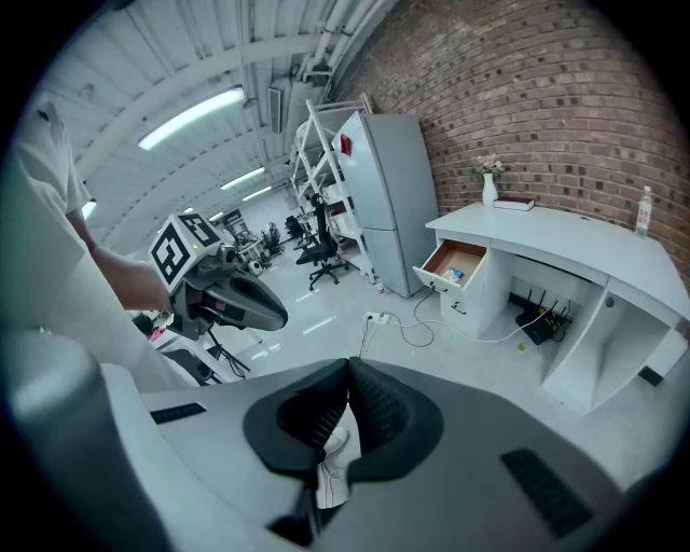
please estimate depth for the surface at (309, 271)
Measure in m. 3.124 m.
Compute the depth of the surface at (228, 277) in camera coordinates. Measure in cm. 18.5 cm.
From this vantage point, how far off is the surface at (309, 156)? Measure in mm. 2152 mm.
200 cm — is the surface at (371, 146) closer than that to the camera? Yes.
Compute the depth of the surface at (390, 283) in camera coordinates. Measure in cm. 171.9 cm.
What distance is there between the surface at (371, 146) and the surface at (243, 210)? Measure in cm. 531.2 cm.
